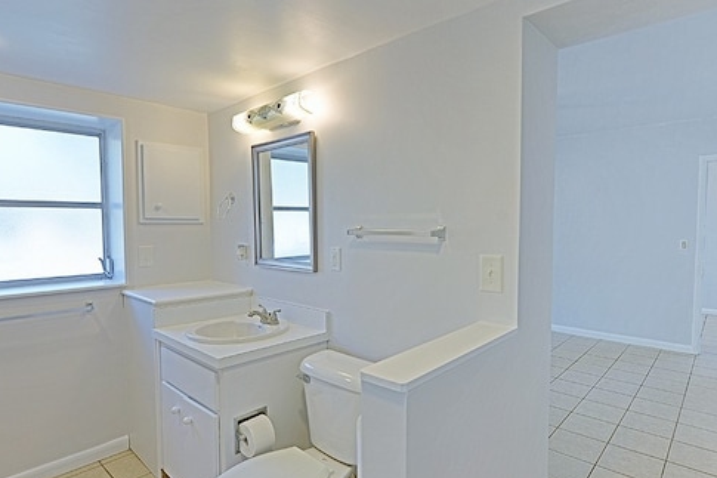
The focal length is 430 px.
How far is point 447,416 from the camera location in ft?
3.69

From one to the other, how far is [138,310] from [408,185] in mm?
1795

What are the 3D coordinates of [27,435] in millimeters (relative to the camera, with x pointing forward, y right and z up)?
(2429, -1780, -1065)

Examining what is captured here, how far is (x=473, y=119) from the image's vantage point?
5.12ft

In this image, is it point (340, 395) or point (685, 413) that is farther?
point (685, 413)

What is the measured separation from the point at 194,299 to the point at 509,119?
1938mm

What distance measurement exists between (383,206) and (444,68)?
24.7 inches

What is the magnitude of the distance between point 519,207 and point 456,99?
0.50 metres

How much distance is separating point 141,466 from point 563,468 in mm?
2389

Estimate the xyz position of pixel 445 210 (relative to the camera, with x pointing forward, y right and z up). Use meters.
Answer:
(1.67, 0.35, 0.11)

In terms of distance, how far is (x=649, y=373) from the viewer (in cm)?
355

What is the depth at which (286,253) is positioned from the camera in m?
2.54

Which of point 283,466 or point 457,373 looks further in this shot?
point 283,466

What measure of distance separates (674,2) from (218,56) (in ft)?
6.00

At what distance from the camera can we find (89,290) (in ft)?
8.58

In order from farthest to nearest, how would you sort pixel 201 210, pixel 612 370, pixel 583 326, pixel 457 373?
pixel 583 326
pixel 612 370
pixel 201 210
pixel 457 373

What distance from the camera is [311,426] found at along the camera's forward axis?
190cm

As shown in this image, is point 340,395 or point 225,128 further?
point 225,128

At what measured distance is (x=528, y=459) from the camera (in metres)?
1.54

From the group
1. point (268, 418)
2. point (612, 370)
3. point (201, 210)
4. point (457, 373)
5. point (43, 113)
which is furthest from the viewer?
point (612, 370)

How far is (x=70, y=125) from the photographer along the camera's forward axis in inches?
109

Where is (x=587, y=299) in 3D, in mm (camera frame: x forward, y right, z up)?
(4723, 2641, -696)

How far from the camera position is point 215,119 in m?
3.04
